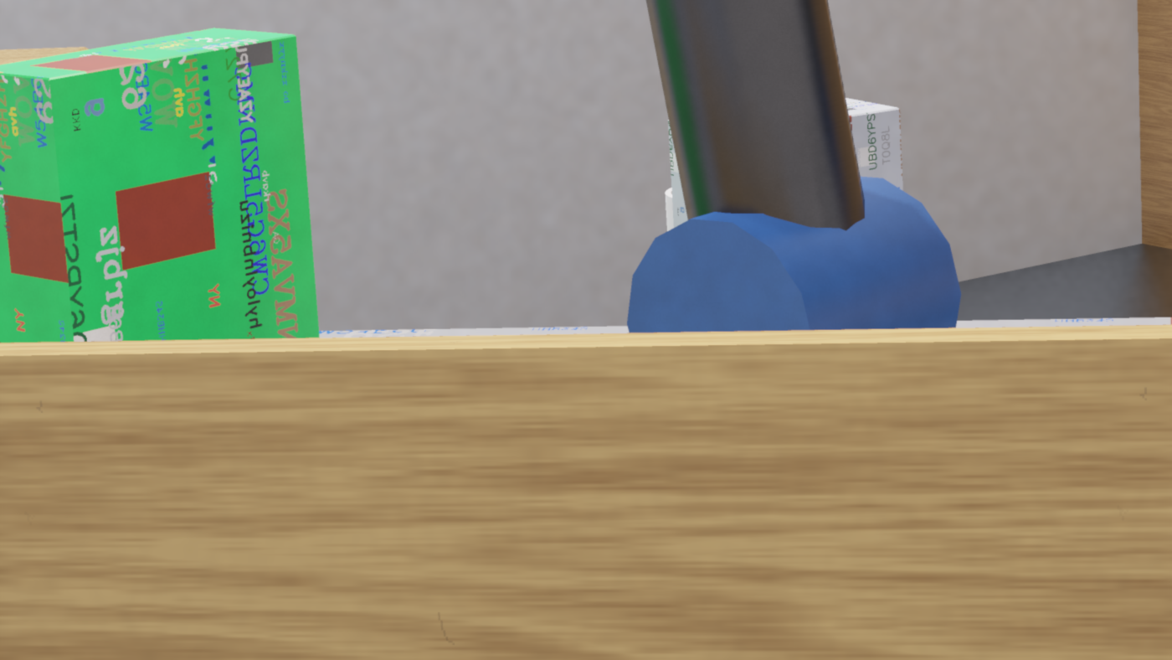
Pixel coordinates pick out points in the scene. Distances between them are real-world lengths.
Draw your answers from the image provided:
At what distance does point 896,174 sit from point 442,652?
0.61 meters

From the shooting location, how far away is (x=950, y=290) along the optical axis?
1.48m

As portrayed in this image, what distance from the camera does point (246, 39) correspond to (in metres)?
1.56

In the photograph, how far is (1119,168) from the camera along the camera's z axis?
19.084ft

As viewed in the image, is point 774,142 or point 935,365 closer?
point 935,365

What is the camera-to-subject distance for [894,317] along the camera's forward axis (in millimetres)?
1446

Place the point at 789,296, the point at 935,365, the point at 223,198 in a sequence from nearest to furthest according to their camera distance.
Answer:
the point at 935,365 → the point at 789,296 → the point at 223,198

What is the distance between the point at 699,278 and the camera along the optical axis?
143.6cm

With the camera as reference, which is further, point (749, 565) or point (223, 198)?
point (223, 198)

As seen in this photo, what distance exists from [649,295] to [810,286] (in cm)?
8.6

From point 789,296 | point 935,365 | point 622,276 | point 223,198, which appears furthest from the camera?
point 622,276

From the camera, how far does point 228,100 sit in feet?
5.05

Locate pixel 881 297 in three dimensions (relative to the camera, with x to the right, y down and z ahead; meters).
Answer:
(0.132, -0.014, 1.441)

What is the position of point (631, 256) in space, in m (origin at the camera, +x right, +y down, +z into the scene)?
(0.074, -0.119, 5.255)

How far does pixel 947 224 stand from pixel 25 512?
4.54 meters

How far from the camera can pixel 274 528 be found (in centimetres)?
113.8

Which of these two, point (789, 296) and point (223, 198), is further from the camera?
point (223, 198)

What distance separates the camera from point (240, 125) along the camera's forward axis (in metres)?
1.55

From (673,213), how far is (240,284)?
0.826ft

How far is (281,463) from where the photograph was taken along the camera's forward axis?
113.2 cm

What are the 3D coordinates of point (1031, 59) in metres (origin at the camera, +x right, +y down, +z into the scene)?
(0.781, -0.473, 5.662)

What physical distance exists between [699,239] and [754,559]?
34.3 centimetres

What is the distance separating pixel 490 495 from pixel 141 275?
0.44 meters
